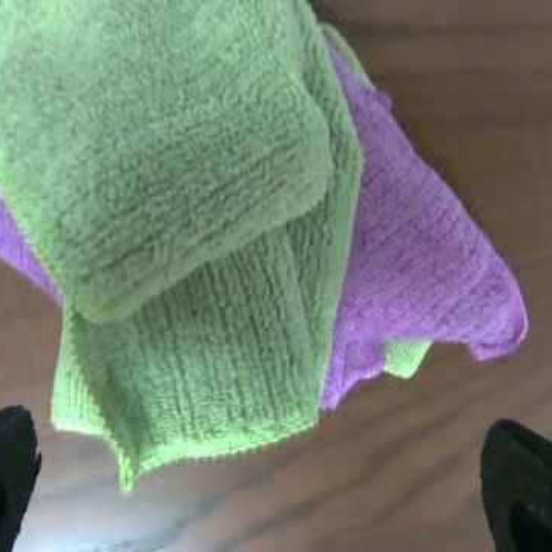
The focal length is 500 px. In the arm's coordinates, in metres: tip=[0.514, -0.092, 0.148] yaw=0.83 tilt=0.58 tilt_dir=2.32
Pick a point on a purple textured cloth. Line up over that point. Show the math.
Purple textured cloth: pixel (423, 261)
Going straight down, the gripper lands at: (242, 390)
Gap right in the image ≈ 0.070 m
Gap up in the image ≈ 0.055 m
Image right, in the arm's axes = (cos(yaw), sin(yaw)) = (cos(0.83), sin(0.83)) = (0.675, 0.738)
Image up, in the arm's axes = (-sin(yaw), cos(yaw)) = (-0.738, 0.675)
Move = gap right * image right + gap up * image up = 0.070 * (0.675, 0.738) + 0.055 * (-0.738, 0.675) = (0.007, 0.089) m
Target = tip + move = (0.514, -0.092) + (0.007, 0.089) = (0.521, -0.003) m
Length of the move = sqrt(0.007^2 + 0.089^2) = 0.089 m
Lined up before moving (within 0.02 m)? 0.089 >= 0.02, so no
